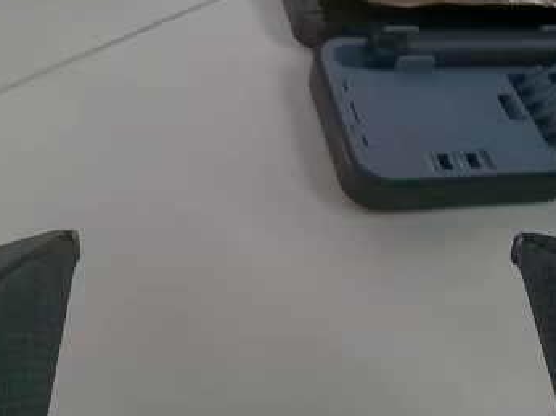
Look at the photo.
Query: Judge whether the spot at (298, 12) lies more than 10 centimeters away from the camera.
A: Yes
B: No
Result: A
Query: Which one is less deep in the scene, the spot at (373, 187) or the spot at (24, 410)?
A: the spot at (24, 410)
B: the spot at (373, 187)
Result: A
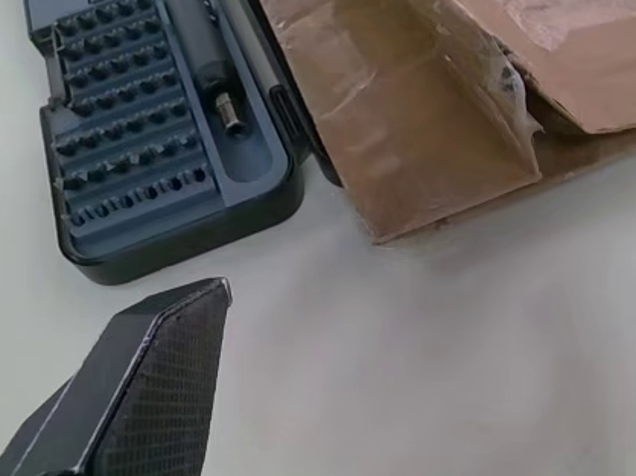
Query: Judge whether the spot at (181, 406) lies more than 20 centimeters away from the camera.
A: Yes
B: No
Result: B
Query: Which one is less deep in the scene, the spot at (399, 409) or the spot at (95, 193)?
A: the spot at (95, 193)
B: the spot at (399, 409)
Result: B
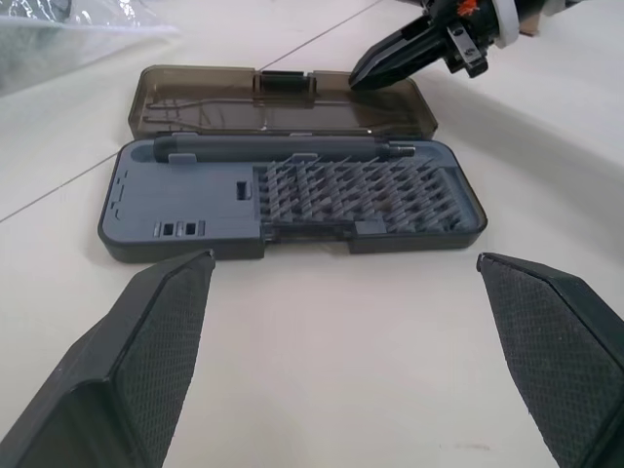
Query: Judge whether the spot at (365, 103) lies more than 15 centimeters away from the camera.
A: Yes
B: No
Result: A
Query: Which one is less deep in the scene, the spot at (164, 380) or the spot at (301, 161)?
A: the spot at (164, 380)
B: the spot at (301, 161)
Result: A
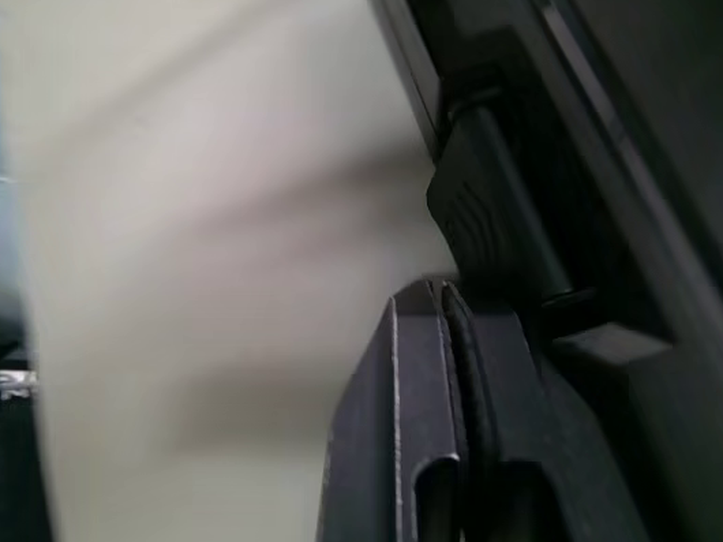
Query: Judge whether the spot at (356, 153) lies more than 15 centimeters away from the camera.
A: Yes
B: No
Result: B
Query: Which one is less deep in the scene, the spot at (579, 58) or the spot at (341, 301)?
A: the spot at (579, 58)
B: the spot at (341, 301)
Result: A
